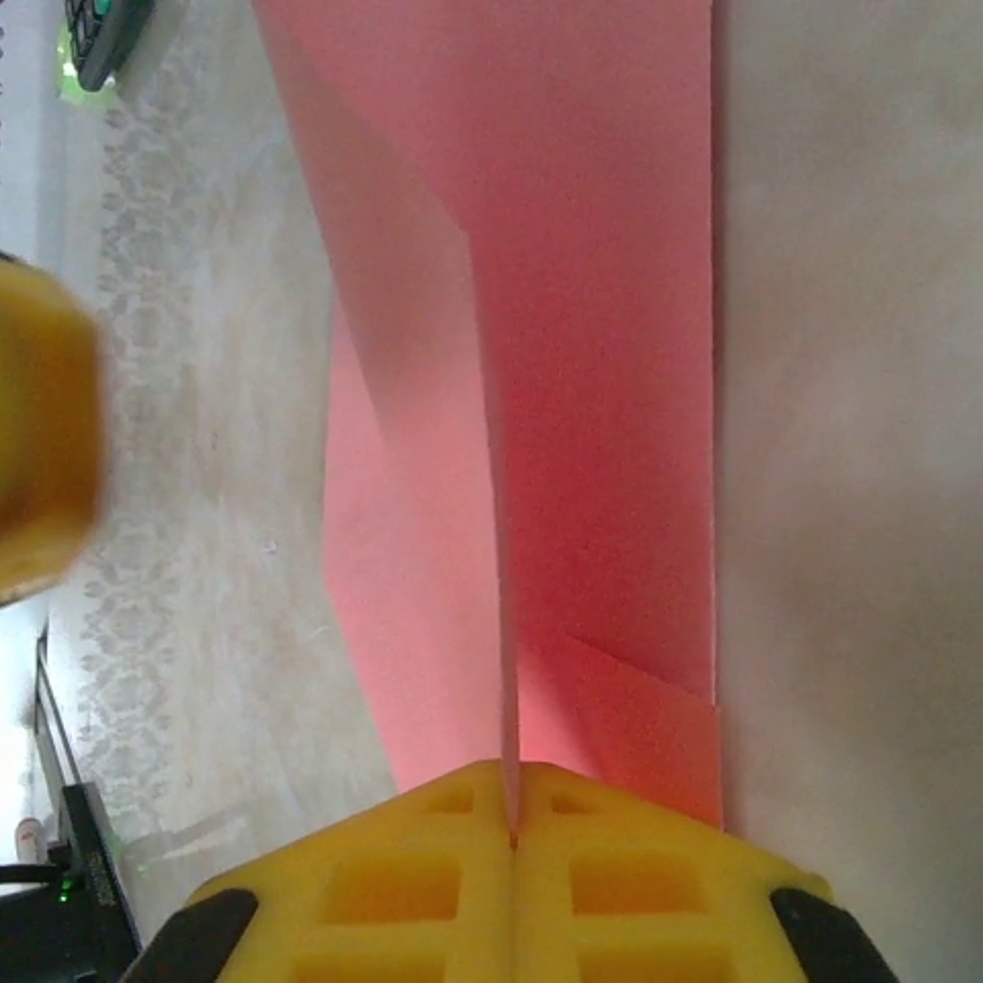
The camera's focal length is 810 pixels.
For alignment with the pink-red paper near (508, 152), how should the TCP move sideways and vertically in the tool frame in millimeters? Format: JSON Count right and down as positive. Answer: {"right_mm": 0, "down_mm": -67}
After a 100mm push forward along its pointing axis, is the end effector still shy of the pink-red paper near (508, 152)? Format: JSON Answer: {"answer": false}
